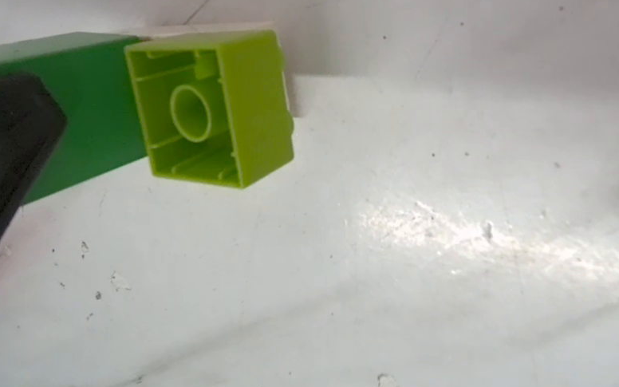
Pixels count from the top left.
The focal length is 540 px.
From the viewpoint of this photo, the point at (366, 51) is 14.1 centimetres away.
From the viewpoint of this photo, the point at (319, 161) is 16.5 centimetres away.
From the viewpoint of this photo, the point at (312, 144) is 16.4 centimetres away.
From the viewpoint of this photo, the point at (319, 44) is 14.9 centimetres away.
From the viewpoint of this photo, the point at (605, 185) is 11.6 centimetres away.
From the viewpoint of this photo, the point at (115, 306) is 27.2 centimetres away.
